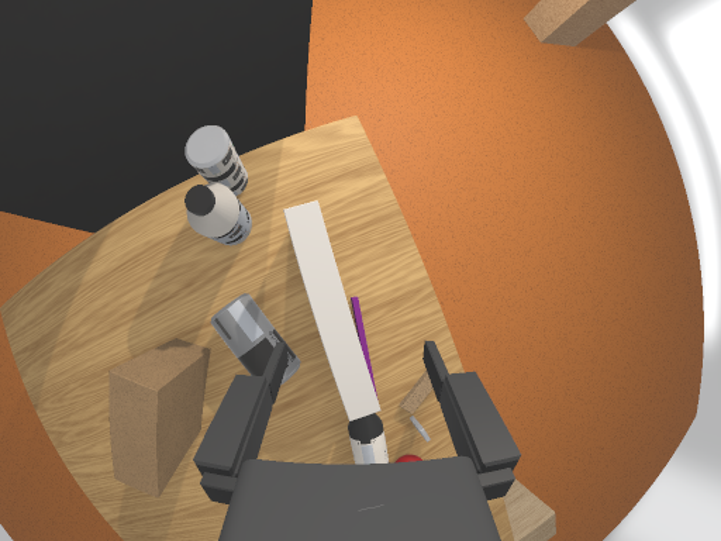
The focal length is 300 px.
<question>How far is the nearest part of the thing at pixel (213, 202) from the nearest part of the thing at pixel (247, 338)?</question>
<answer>Roughly 7.1 centimetres.</answer>
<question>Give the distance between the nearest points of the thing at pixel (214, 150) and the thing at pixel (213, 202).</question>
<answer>Roughly 0.9 centimetres.</answer>
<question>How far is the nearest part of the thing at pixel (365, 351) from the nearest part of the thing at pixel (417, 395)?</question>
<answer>Roughly 4.1 centimetres.</answer>
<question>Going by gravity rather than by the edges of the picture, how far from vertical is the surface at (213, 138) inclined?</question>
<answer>Roughly 90 degrees.</answer>
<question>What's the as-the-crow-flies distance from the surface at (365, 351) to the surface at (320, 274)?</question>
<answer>Roughly 17.5 centimetres.</answer>
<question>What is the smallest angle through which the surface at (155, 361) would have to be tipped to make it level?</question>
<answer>Roughly 90 degrees.</answer>
